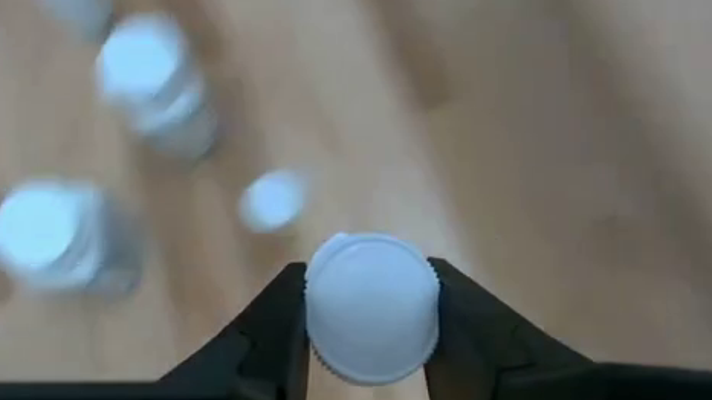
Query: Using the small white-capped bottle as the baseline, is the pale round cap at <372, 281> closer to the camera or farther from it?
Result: closer
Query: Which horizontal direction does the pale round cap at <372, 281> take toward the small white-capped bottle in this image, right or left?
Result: left
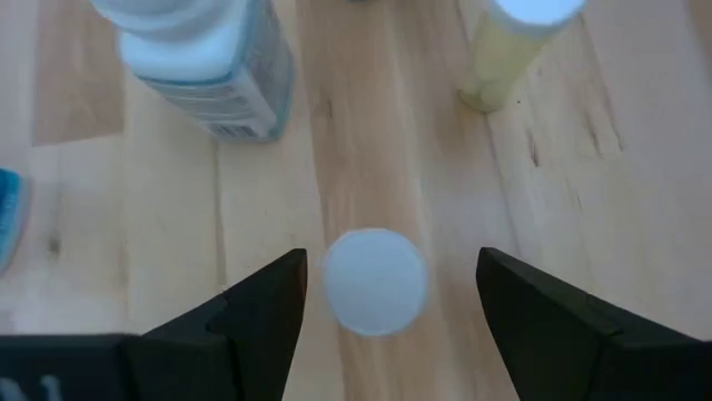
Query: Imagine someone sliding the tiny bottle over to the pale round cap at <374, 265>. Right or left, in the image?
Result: left
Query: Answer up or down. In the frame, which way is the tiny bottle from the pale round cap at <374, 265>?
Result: up
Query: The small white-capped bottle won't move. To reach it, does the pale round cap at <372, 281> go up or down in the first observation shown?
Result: up
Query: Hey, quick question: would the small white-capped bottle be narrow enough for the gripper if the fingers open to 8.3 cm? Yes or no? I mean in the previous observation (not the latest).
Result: yes
